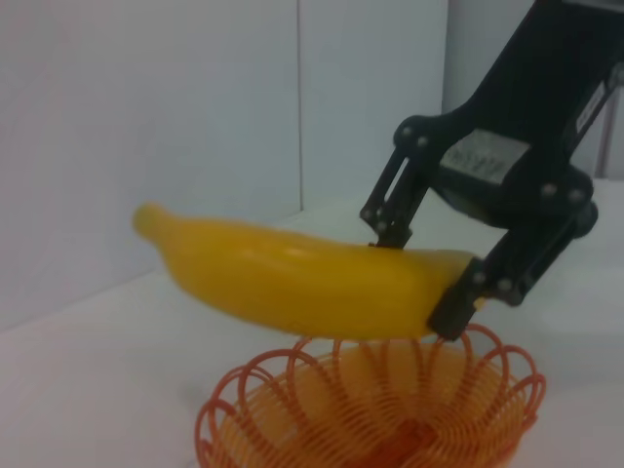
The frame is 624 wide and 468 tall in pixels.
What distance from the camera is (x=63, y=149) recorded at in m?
0.440

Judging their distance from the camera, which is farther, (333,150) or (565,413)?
(333,150)

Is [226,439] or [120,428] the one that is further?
[120,428]

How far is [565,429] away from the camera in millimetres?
325

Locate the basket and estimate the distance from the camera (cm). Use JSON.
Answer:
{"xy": [380, 414], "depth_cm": 30.7}

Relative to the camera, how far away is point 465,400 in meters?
0.313

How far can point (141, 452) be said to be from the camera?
314 mm

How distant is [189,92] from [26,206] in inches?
6.73

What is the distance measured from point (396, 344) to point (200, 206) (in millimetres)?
282

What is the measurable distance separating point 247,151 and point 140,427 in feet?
1.079

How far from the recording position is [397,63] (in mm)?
792

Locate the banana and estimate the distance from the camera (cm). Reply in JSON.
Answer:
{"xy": [293, 278], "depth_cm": 21.1}

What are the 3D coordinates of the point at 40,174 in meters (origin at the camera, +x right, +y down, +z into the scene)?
(-0.190, -0.045, 0.431)

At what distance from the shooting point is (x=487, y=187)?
233mm

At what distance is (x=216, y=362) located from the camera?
396mm

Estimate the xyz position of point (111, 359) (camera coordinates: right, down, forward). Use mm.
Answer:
(-130, 82, 401)

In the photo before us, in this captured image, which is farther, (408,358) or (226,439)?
(408,358)

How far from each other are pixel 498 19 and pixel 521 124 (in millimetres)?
704

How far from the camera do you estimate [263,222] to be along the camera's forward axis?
2.119 feet
